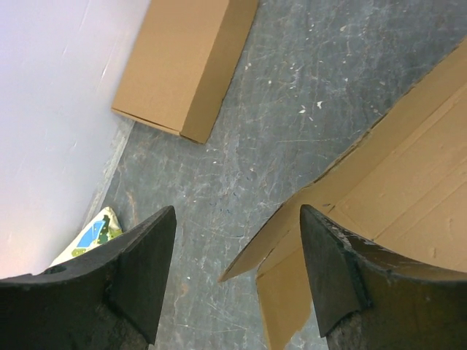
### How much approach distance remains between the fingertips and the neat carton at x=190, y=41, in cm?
36.4 cm

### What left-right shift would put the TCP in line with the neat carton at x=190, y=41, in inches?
2.7 in left

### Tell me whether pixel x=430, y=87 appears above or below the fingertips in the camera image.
above

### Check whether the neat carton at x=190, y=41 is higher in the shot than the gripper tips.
yes

